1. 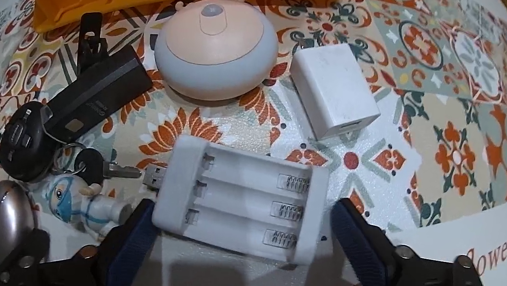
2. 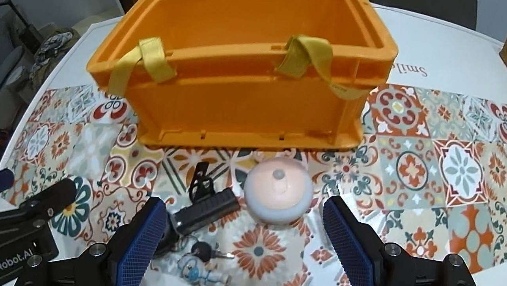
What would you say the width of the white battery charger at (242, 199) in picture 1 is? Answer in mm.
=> 46 mm
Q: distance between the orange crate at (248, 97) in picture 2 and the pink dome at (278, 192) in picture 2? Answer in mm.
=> 95 mm
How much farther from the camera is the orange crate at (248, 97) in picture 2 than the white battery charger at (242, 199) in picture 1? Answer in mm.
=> 123 mm
